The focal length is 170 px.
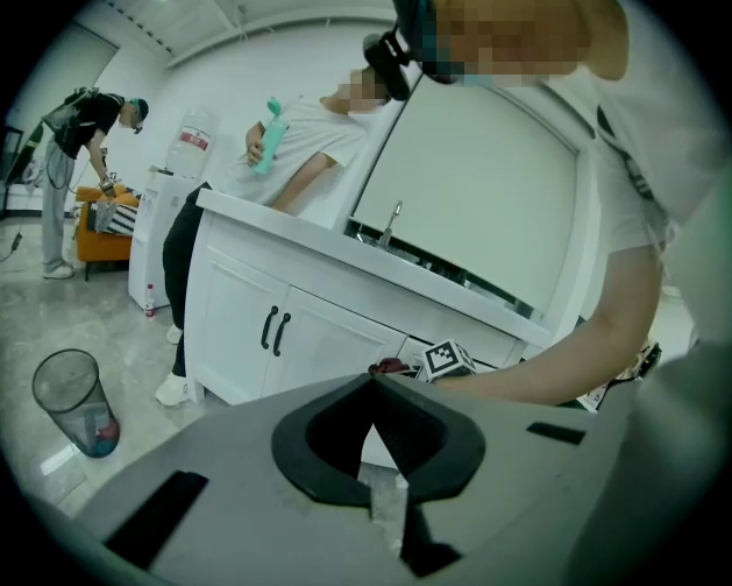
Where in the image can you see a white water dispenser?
[156, 238]

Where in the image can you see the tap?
[392,221]

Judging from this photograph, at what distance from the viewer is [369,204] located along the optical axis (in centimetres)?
96.3

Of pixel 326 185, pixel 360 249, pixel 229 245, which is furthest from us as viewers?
pixel 326 185

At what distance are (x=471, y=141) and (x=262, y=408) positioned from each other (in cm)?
153.3

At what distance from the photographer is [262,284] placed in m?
0.40

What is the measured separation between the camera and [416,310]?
1.272ft

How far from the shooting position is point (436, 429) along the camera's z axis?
0.06 meters

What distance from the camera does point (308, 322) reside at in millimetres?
407

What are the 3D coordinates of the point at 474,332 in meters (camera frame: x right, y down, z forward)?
(0.265, 0.098, 0.387)

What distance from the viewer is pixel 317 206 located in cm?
79.9

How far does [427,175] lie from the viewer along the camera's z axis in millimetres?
913

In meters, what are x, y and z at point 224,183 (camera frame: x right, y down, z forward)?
(-0.697, -0.533, 0.641)

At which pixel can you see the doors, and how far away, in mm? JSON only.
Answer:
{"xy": [282, 332], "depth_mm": 415}

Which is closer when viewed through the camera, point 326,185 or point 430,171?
point 326,185

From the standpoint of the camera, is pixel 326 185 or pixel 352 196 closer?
pixel 326 185

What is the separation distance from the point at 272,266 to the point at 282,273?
3.0cm

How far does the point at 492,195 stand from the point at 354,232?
36.94 inches

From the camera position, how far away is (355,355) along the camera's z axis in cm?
41.1

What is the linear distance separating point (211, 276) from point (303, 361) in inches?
13.99

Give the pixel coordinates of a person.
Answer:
(75, 135)
